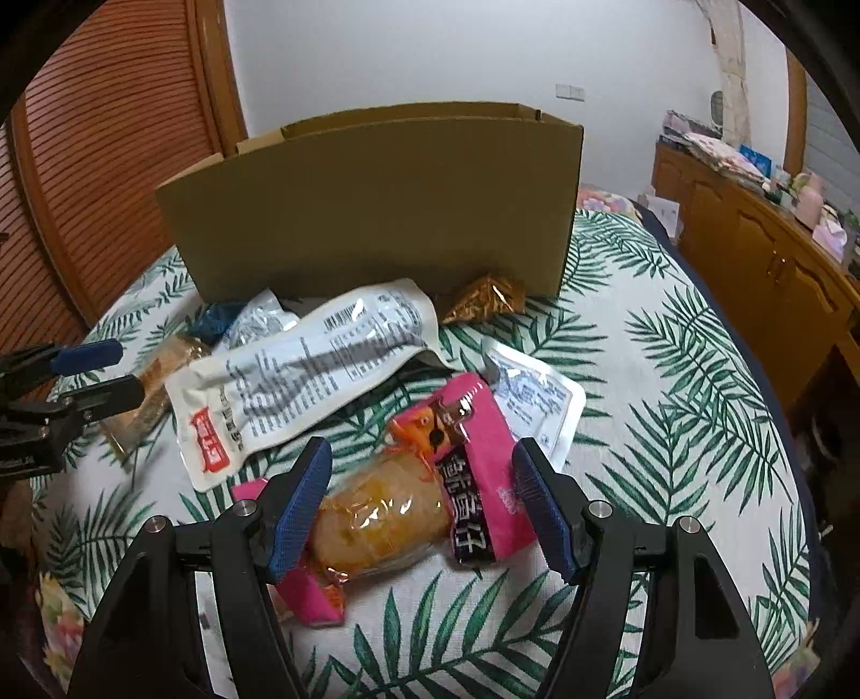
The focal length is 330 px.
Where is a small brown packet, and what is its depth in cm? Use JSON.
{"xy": [487, 301], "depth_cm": 19.5}
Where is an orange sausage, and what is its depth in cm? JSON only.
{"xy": [409, 504], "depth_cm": 10.5}
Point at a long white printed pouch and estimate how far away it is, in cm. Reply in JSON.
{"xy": [302, 371], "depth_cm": 16.5}
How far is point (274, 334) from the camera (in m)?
0.182
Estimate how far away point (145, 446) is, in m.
0.156
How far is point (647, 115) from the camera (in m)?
1.201
